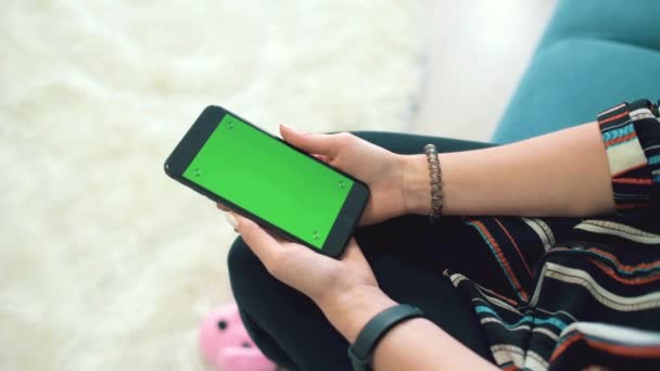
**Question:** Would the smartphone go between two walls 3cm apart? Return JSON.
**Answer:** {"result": false}

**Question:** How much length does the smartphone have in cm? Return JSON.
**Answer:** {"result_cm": 14.8}

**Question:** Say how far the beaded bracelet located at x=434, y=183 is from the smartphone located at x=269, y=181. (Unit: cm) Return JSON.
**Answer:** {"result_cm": 12.6}

